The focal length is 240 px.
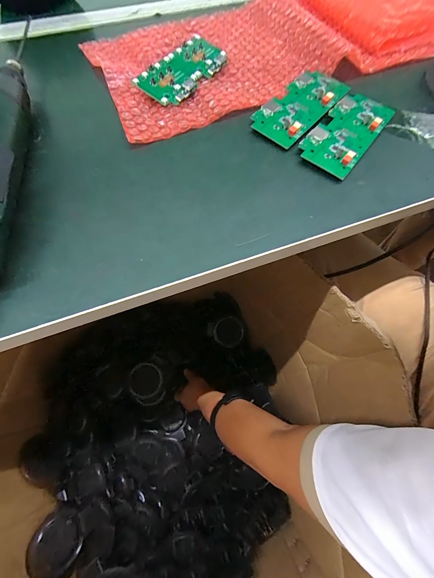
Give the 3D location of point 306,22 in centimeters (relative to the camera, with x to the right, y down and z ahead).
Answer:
(10.5, -31.2, 28.7)

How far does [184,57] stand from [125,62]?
0.233 ft

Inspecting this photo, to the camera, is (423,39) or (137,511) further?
(137,511)

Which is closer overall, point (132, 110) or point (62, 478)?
point (132, 110)

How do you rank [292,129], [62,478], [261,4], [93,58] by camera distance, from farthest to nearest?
1. [62,478]
2. [261,4]
3. [93,58]
4. [292,129]

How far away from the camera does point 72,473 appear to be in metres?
0.51

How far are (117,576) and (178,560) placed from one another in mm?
108

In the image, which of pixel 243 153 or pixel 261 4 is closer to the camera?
pixel 243 153

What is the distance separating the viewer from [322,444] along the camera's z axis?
0.23 m

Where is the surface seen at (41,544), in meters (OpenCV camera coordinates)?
(-0.306, 0.445, 0.425)

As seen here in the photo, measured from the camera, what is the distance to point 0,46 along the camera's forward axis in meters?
0.32

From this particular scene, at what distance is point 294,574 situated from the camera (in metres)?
0.43

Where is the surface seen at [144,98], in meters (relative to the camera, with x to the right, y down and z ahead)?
(-0.077, -0.203, 0.261)

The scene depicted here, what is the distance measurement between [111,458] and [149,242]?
1.689 ft

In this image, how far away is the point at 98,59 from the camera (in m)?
0.28

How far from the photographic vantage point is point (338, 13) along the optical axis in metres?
0.31

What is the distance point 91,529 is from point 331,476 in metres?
0.52

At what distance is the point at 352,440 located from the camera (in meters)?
0.21

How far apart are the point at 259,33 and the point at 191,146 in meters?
0.21

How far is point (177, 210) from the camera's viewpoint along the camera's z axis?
30.7 centimetres

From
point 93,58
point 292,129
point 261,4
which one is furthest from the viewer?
point 261,4

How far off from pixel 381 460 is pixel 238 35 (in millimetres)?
477

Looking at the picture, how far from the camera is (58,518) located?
0.46m
